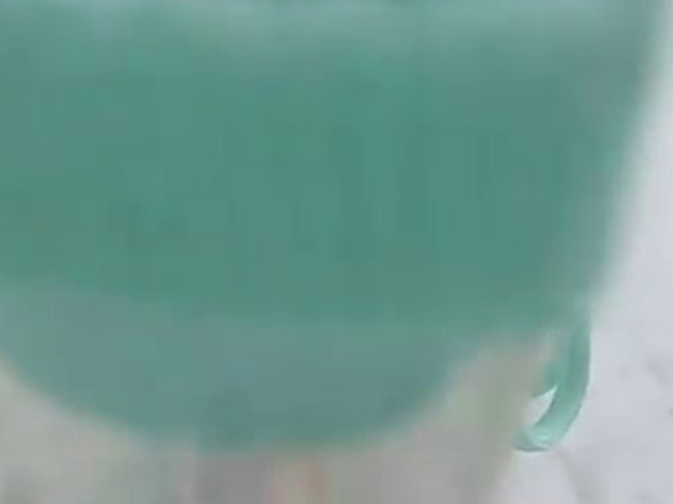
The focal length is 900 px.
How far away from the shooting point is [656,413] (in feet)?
0.962

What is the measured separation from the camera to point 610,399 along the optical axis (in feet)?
0.967

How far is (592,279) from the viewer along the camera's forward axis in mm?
287

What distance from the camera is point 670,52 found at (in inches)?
17.81

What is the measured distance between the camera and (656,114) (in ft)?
1.321

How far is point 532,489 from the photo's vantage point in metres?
0.247

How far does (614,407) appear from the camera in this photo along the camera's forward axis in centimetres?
29.3

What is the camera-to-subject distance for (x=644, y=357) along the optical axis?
31.0cm

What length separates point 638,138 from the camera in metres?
0.372
